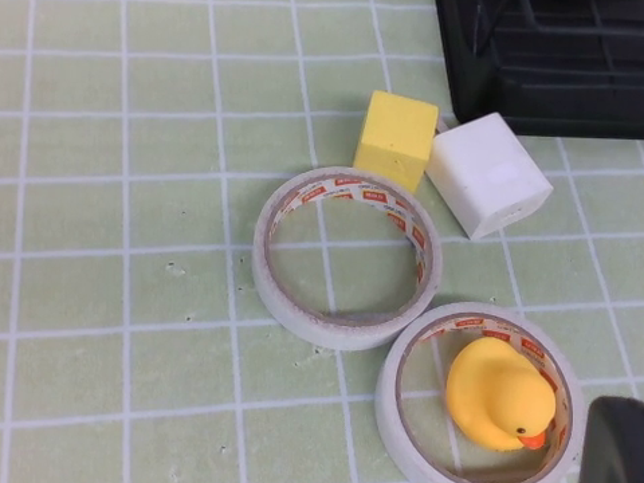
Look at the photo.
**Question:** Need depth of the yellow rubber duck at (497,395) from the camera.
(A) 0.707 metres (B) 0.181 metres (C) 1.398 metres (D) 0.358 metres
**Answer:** (D)

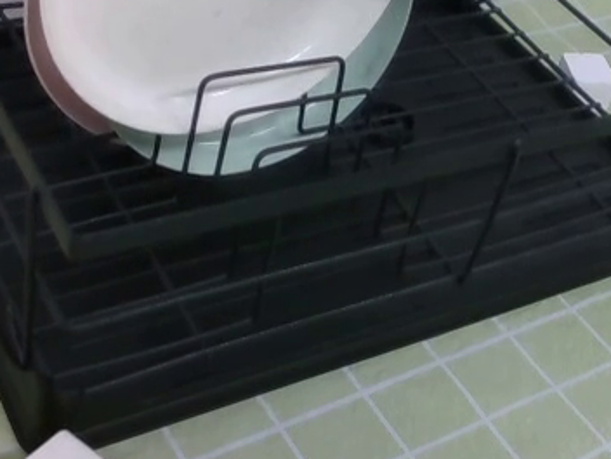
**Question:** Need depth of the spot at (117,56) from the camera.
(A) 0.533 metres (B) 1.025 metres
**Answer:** (A)

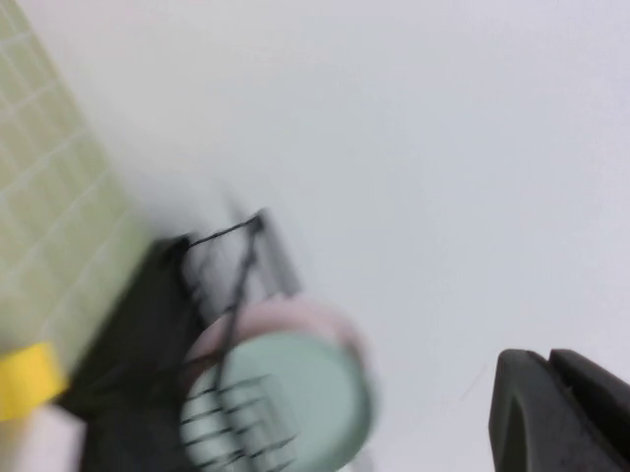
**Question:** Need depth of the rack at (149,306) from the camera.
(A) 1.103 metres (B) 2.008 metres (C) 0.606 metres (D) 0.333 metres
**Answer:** (C)

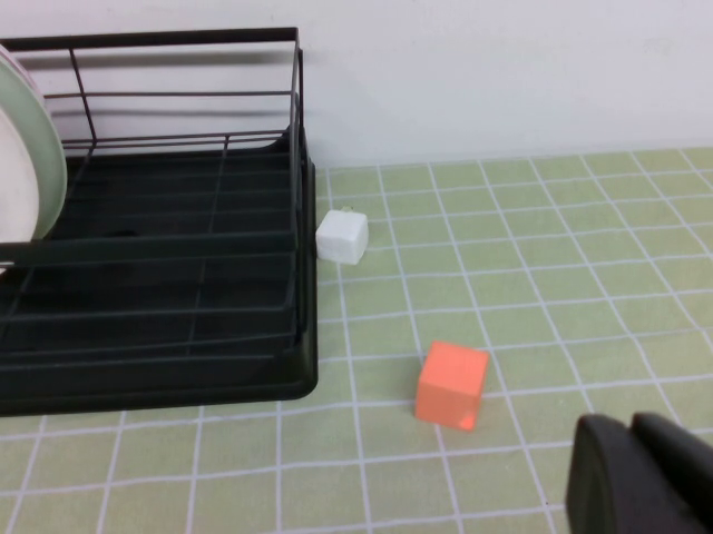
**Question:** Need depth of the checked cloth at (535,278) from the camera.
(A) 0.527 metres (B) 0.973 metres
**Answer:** (A)

